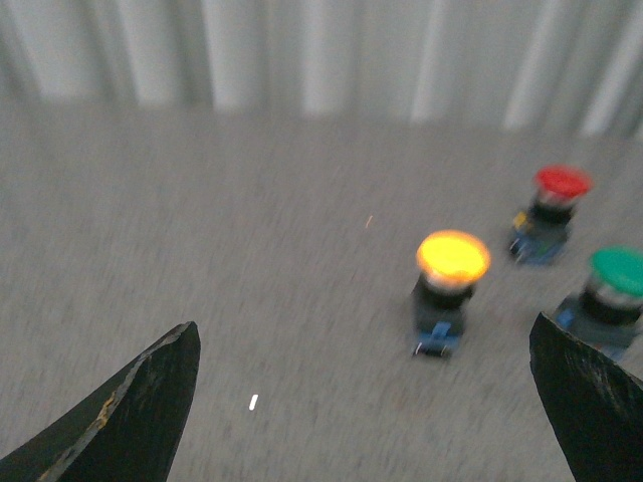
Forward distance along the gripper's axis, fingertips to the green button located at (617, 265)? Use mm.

103 mm

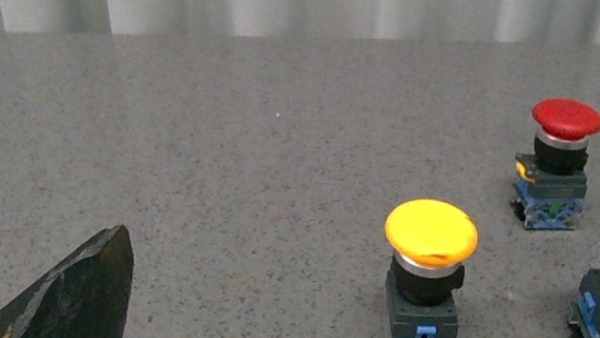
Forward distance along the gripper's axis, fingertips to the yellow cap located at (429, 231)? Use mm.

106 mm

